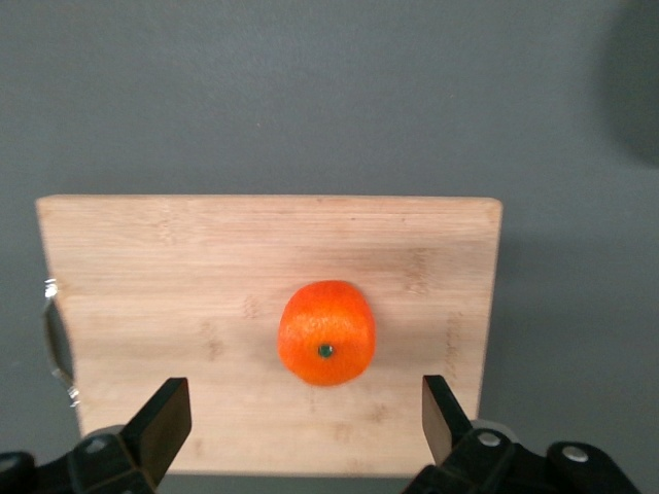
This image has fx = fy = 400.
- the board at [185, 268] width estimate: 33.1 centimetres
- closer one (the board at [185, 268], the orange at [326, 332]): the orange
